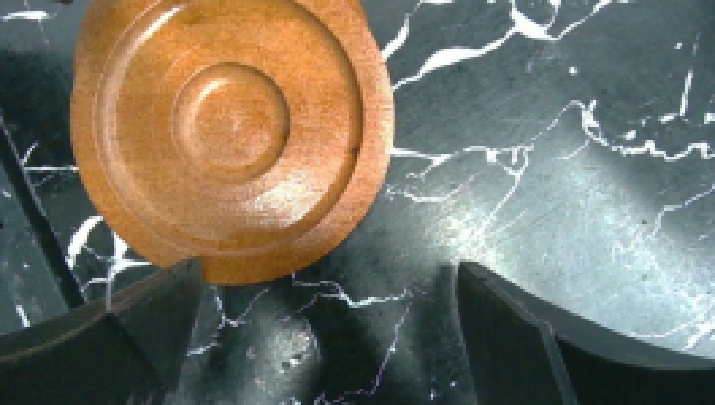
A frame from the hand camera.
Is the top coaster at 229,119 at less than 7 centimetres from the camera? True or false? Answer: false
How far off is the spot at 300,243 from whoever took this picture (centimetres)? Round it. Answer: 15 centimetres
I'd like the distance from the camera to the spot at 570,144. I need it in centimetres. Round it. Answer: 17 centimetres
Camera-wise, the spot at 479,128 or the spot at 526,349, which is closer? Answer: the spot at 526,349
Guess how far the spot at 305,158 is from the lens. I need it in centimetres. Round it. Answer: 15 centimetres
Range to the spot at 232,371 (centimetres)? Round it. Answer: 17 centimetres
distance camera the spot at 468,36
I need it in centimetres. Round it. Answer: 18 centimetres
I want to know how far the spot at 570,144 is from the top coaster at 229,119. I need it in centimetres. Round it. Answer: 12 centimetres
